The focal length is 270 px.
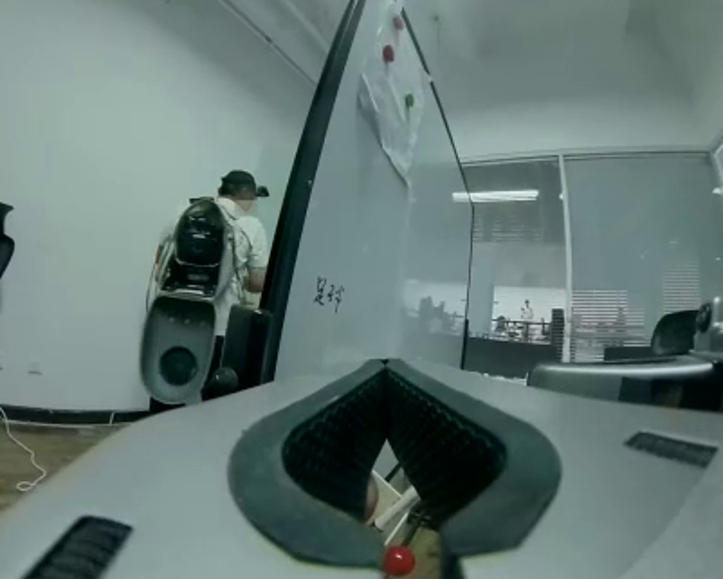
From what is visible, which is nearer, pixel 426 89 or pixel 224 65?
pixel 426 89

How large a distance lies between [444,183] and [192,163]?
1.815 meters

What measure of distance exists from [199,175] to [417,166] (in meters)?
1.864

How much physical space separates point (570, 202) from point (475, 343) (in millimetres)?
1214

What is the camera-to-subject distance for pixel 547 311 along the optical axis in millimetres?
1605

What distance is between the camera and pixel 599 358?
1.416 meters

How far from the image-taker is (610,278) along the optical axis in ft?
4.562

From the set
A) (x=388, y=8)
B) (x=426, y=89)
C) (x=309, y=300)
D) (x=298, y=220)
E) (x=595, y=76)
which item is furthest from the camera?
(x=595, y=76)

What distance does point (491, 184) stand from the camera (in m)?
1.805

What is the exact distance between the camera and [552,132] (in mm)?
1532

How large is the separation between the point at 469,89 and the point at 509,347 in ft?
7.207

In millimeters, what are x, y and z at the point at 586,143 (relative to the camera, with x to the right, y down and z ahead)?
(1650, -991, 1398)

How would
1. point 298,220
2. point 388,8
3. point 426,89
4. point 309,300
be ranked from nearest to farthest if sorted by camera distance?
point 298,220
point 309,300
point 388,8
point 426,89

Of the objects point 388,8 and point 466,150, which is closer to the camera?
point 388,8

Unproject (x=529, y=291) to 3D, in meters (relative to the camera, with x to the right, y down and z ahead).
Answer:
(1.134, 0.052, 1.674)

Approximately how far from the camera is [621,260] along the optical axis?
1.348 metres

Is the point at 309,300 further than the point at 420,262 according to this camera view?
No

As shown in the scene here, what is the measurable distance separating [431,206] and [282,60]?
260.9 cm

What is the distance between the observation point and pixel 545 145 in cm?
156.6

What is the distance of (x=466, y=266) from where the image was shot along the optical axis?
44.80 inches

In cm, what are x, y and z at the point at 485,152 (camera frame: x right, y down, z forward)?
(97.8, -104.9, 180.4)

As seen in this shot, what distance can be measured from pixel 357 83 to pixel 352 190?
0.133 metres

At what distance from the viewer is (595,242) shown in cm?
143.6
